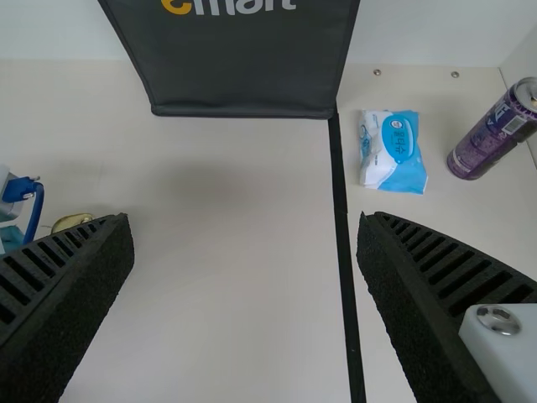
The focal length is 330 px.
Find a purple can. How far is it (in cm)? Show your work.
Position in the image: (496, 133)
Edges: (484, 116), (516, 145)
Apparent span = √((516 − 484)² + (145 − 116)²) = 43 px
Physical span ≈ 5.3 cm
Distance = focal length × physical span ÷ apparent span = 330 × 5.3 ÷ 43 = 40.7 cm
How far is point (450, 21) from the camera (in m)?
0.524
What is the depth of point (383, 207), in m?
0.479
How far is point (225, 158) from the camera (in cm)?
50.9
